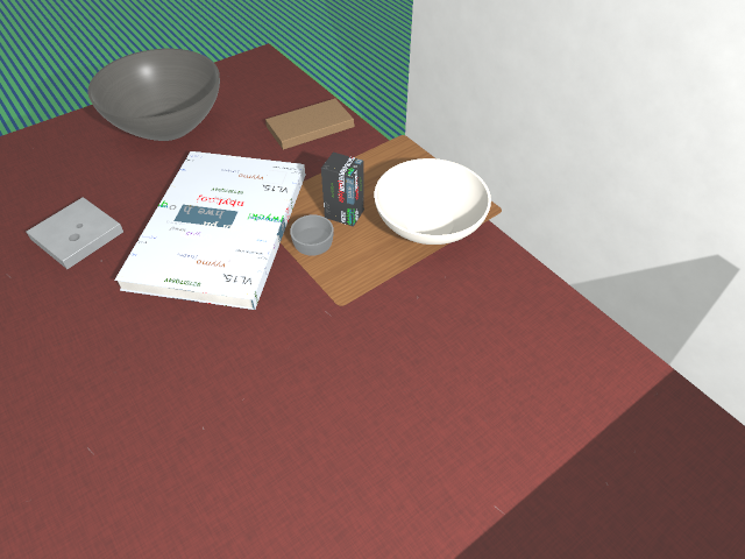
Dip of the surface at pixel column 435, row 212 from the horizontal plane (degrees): 1 degree
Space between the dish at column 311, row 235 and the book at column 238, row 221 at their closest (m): 0.014 m
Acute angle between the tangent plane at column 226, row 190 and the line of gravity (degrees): 90 degrees
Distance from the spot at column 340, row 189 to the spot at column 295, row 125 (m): 0.218 m
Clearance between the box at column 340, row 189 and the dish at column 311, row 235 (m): 0.018 m
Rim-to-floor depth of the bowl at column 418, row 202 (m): 0.048 m
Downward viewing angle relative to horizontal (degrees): 50 degrees
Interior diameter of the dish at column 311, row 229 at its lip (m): 0.051 m
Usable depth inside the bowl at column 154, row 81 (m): 0.077 m
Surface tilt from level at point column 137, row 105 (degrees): 44 degrees
